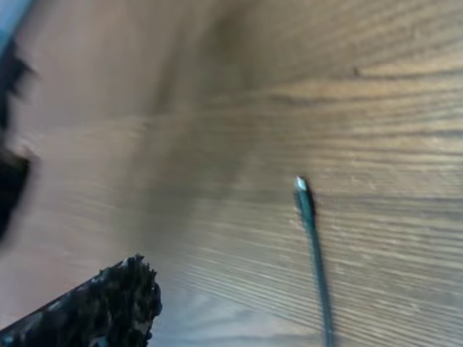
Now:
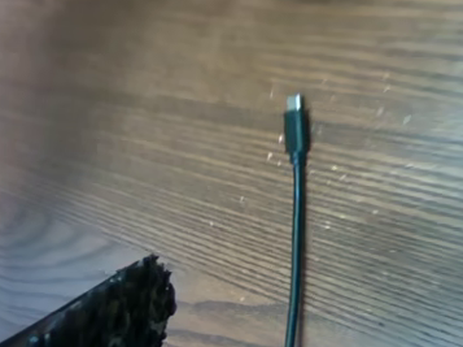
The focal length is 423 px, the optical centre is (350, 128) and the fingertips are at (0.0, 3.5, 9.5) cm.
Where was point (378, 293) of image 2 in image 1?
[380, 317]
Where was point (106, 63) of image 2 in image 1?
[184, 169]
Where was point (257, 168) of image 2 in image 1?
[287, 233]
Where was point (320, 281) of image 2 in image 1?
[342, 312]
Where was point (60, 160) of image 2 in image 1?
[172, 243]
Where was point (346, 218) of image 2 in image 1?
[349, 264]
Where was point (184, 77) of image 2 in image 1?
[231, 173]
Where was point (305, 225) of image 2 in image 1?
[324, 271]
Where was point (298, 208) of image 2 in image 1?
[316, 259]
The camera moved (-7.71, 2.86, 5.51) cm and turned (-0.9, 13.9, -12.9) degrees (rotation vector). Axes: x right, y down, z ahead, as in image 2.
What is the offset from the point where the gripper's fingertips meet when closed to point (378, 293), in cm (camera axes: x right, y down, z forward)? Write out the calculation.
Same point in image 1: (380, 317)
Lens distortion: small
Without the rotation = (380, 317) rotated by (0.9, -13.9, 12.9) degrees = (234, 304)
Shift in x = 234 − 378 = -144 px
Pixels from centre = 234 − 350 = -116 px
Depth = (focal length × move right − pixels from centre × move ahead) ÷ shift = (423 × (-7.71) − (-116) × 5.51) ÷ (-144) = (-3261.33 − (-639.16)) ÷ (-144) = -2622.17 ÷ (-144) = 18.2 cm
Right of the camera = (x − centre x) × depth ÷ focal length = (378 − 350) × 18.2 ÷ 423 = 1.2 cm
Down from the camera = (y − centre y) × depth ÷ focal length = (293 − 128) × 18.2 ÷ 423 = 7.1 cm
Offset = (right, down, depth) − fingertips = (1.2, 7.1, 18.2) − (0.0, 3.5, 9.5) = (1.2, 3.6, 8.7) cm
Between the fingers? no
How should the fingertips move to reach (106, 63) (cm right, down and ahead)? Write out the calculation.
Same point in image 1: (184, 169)
Lens distortion: small
Without the rotation = (184, 169) rotated by (0.9, -13.9, 12.9) degrees = (46, 112)
Shift in x = 46 − 106 = -60 px
Pixels from centre = 46 − 350 = -304 px
Depth = (focal length × move right − pixels from centre × move ahead) ÷ shift = (423 × (-7.71) − (-304) × 5.51) ÷ (-60) = (-3261.33 − (-1675.04)) ÷ (-60) = -1586.29 ÷ (-60) = 26.4 cm
Right of the camera = (x − centre x) × depth ÷ focal length = (106 − 350) × 26.4 ÷ 423 = -15.2 cm
Down from the camera = (y − centre y) × depth ÷ focal length = (63 − 128) × 26.4 ÷ 423 = -4.1 cm
Offset = (right, down, depth) − fingertips = (-15.2, -4.1, 26.4) − (0.0, 3.5, 9.5) = (-15.2, -7.6, 16.9) cm
Between the fingers? no
